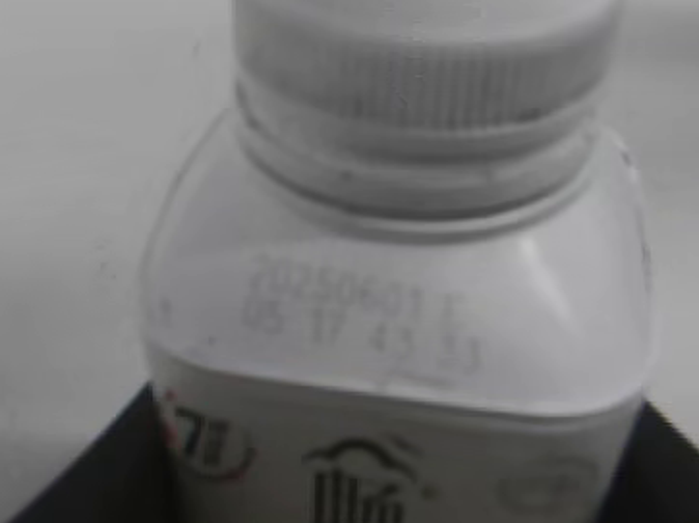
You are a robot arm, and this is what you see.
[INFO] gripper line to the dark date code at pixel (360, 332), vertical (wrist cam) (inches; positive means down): -1.2
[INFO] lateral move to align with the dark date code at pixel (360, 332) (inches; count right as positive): -0.1
